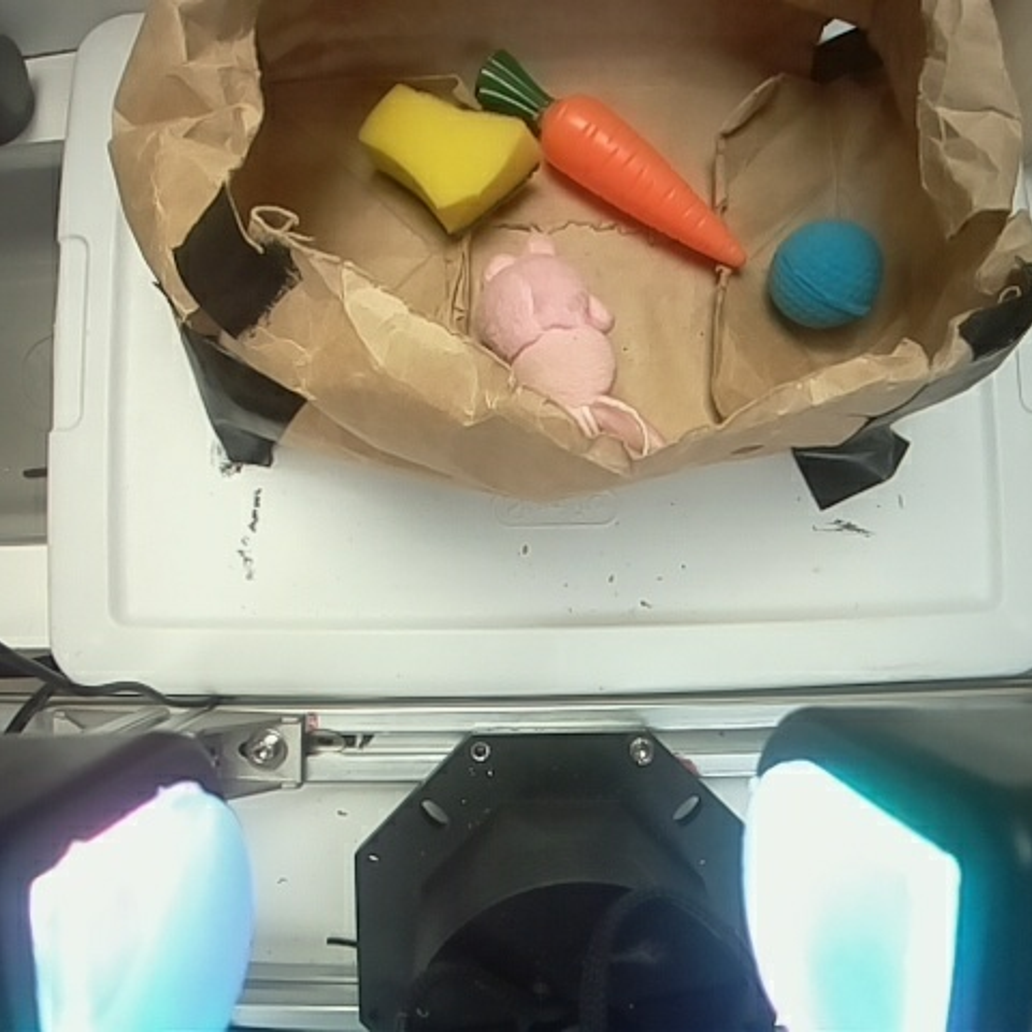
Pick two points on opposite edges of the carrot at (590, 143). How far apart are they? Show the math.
Physical size ≈ 11.9 cm
Edges: (482, 71), (734, 239)
Apparent size = √((734 − 482)² + (239 − 71)²) = 303 px
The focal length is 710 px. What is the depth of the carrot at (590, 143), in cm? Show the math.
Distance = focal length × physical size / apparent size = 710 × 11.9 / 303 = 27.9 cm
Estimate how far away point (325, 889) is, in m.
0.301
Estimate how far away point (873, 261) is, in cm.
24.8
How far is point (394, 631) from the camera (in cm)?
27.9
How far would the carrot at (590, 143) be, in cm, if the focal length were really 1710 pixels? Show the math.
Distance = focal length × physical size / apparent size = 1710 × 11.9 / 303 = 67.2 cm
